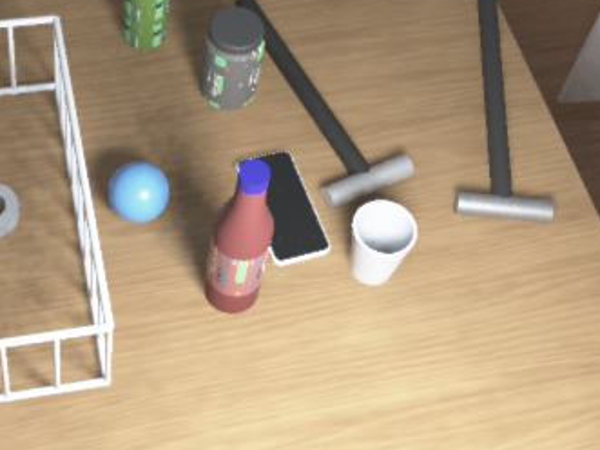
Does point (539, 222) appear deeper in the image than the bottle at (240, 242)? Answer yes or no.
Yes

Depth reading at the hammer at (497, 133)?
5.0 ft

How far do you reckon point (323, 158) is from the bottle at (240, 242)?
0.9 ft

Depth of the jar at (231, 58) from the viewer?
4.7 ft

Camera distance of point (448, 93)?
5.2 ft

